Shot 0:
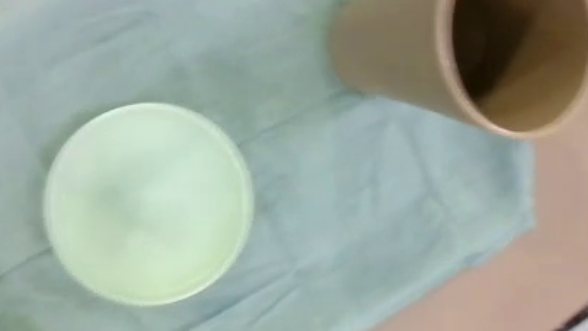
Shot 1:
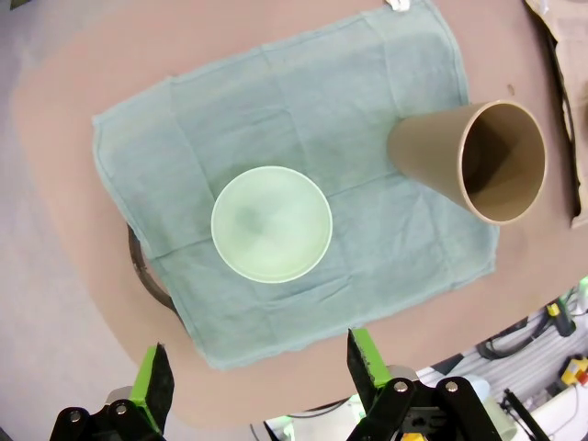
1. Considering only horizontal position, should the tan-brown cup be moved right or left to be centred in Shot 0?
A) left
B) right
A
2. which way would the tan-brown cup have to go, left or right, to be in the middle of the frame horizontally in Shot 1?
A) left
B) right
A
